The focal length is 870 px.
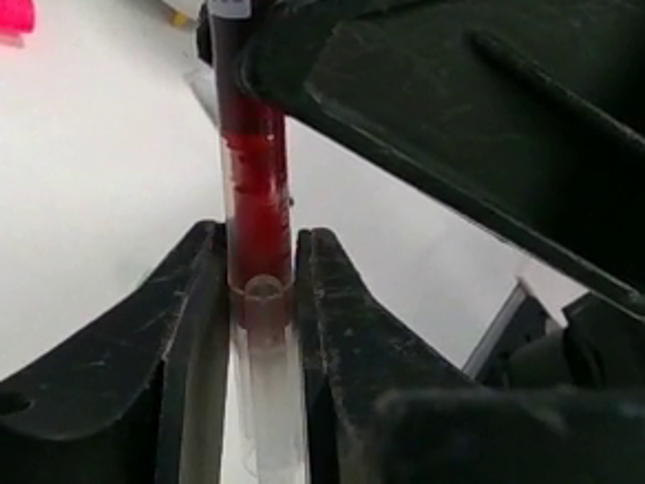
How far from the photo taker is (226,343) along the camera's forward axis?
0.131m

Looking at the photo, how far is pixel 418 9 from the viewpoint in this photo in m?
0.118

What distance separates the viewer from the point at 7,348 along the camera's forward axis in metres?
0.379

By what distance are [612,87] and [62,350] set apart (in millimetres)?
95

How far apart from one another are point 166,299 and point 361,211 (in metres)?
0.503

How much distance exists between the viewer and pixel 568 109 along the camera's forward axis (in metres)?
0.134

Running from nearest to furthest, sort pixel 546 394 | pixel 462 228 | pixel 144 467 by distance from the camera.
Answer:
pixel 546 394, pixel 144 467, pixel 462 228

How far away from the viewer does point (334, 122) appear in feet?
0.385

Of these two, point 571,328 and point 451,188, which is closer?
point 451,188

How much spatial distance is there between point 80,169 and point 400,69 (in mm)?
358

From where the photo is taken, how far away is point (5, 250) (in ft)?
1.309

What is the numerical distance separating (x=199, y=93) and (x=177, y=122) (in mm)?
36

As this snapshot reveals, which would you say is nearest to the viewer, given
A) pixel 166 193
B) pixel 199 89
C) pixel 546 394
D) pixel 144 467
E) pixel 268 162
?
pixel 546 394

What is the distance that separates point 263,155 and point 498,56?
37mm

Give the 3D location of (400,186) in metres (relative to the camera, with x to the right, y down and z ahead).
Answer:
(0.059, -0.043, 0.654)

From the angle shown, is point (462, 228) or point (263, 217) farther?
point (462, 228)

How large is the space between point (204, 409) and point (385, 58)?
0.052m

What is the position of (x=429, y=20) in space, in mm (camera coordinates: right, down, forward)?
(15, -31, 119)

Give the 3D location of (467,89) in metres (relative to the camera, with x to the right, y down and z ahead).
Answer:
(0.021, -0.023, 0.126)

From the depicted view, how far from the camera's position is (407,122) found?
12.3 centimetres

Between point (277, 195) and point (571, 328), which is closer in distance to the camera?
point (277, 195)

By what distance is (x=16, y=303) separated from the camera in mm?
391

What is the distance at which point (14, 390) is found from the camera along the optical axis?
0.260 ft
